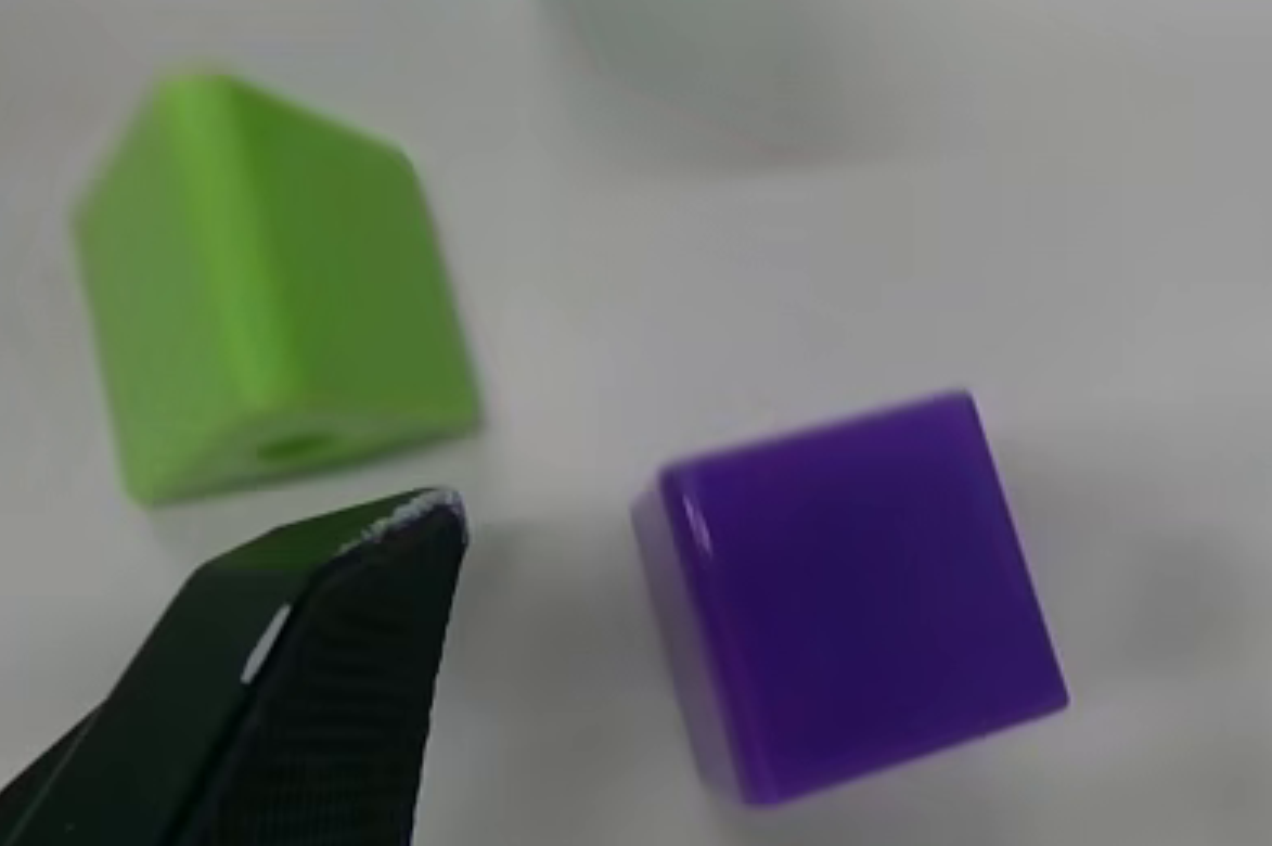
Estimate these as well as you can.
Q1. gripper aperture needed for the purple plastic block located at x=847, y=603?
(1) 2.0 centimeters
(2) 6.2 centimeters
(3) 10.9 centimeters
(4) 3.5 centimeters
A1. 4

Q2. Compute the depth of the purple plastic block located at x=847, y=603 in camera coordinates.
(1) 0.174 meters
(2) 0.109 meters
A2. 2

